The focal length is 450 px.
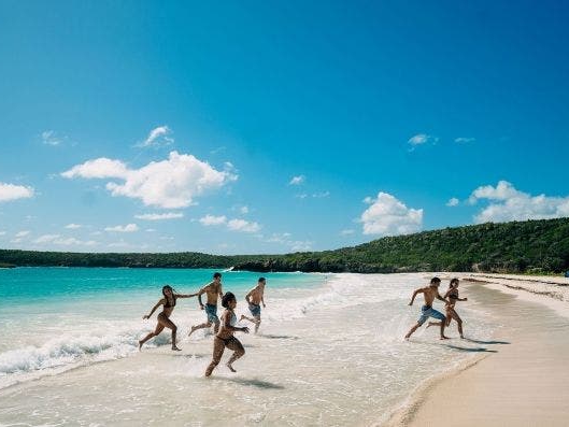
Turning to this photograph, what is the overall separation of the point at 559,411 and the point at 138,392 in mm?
6604

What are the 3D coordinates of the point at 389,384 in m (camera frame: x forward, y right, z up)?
(8.21, 1.94, -3.15)

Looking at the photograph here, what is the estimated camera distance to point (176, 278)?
78500 millimetres

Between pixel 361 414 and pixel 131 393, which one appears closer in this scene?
pixel 361 414

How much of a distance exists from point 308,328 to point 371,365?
6.08m

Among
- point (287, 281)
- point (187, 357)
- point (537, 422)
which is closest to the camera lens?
point (537, 422)

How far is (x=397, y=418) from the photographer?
19.8 feet

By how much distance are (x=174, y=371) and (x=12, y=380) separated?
3.29 m

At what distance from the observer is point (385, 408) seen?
685 cm

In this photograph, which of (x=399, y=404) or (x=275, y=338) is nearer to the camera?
(x=399, y=404)

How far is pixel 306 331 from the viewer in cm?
1492

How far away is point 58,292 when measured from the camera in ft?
124

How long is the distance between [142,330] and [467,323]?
37.1ft

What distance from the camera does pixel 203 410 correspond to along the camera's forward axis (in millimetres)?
6869

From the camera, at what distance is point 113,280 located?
6556cm

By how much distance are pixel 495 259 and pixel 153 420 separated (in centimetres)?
8044

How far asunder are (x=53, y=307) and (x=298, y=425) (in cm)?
2175

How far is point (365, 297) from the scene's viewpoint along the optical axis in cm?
2994

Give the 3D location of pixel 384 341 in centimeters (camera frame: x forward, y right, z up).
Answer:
(1272, 285, -365)

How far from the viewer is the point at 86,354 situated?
38.0 feet

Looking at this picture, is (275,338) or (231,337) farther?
(275,338)

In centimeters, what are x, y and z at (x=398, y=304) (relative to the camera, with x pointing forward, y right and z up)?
(2395, 611, -491)

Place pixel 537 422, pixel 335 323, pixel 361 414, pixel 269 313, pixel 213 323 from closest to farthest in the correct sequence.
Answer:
pixel 537 422 → pixel 361 414 → pixel 213 323 → pixel 335 323 → pixel 269 313
